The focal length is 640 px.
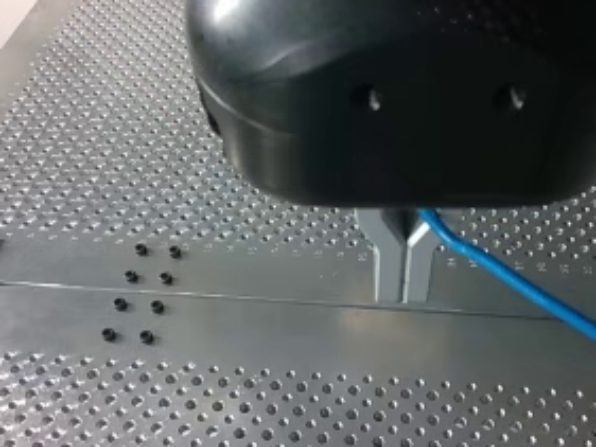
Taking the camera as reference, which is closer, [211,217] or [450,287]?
[450,287]

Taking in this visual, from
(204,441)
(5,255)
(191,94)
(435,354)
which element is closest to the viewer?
(204,441)

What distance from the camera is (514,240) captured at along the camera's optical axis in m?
0.578

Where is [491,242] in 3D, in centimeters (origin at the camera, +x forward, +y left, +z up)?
(57.7, -17.7, -1.7)

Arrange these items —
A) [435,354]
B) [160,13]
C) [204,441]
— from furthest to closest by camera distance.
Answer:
[160,13]
[435,354]
[204,441]

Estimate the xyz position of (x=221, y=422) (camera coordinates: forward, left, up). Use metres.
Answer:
(0.471, 0.056, -0.146)

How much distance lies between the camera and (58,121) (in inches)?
28.47

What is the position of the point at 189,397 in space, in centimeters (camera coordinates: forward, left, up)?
(48.7, 8.1, -13.0)

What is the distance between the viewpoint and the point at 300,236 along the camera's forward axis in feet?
1.948

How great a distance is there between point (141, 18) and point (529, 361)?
649 millimetres

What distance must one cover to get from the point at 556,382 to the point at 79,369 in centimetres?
36.7

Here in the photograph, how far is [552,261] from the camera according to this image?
1.835 feet

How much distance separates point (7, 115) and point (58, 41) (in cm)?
14.7

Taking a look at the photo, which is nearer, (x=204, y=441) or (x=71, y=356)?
(x=204, y=441)

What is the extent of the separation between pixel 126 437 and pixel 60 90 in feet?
1.465

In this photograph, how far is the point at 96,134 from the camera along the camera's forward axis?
70.7cm

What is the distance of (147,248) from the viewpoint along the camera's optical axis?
1.938 feet

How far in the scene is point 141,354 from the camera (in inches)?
20.26

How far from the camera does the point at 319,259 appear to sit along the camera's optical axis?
0.574m

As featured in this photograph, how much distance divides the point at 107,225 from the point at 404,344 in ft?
0.971

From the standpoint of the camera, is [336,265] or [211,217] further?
[211,217]

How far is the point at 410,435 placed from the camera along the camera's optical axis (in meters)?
0.456

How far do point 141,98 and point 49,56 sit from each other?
0.484 ft
